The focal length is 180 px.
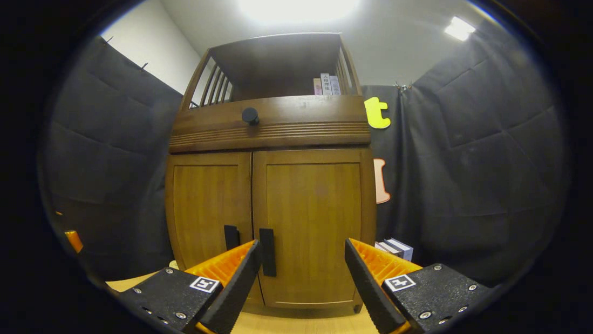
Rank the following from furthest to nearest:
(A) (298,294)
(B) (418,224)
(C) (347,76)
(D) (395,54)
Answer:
(D) (395,54) > (B) (418,224) > (C) (347,76) > (A) (298,294)

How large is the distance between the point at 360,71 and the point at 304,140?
1.382m

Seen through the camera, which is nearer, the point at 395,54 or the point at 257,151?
the point at 257,151

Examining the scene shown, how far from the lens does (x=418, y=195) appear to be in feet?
2.580

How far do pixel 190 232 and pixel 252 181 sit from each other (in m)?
0.243

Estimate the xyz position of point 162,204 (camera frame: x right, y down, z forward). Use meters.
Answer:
(-0.945, 0.303, 0.923)

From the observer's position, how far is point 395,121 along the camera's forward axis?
3.479ft

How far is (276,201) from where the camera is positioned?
37.1 centimetres

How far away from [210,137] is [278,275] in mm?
429

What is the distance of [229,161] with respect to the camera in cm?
39.4

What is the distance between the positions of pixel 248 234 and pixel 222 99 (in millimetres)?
680

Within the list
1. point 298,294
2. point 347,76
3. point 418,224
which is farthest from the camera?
point 418,224

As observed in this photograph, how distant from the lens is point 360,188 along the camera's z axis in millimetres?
358

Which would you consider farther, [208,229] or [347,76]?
[347,76]

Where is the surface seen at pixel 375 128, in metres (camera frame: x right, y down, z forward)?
(0.549, -0.298, 1.088)

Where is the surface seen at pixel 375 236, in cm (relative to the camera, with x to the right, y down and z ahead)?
(17.6, 17.9, 33.4)

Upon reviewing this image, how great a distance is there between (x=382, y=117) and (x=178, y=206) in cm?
128.9

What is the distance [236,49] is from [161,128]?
83.3 centimetres

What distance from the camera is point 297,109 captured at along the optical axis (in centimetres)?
40.8

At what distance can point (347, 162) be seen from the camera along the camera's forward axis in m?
0.368

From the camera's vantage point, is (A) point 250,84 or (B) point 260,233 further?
(A) point 250,84

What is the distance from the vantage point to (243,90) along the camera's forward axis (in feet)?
2.716

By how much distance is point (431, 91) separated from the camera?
2.331 ft
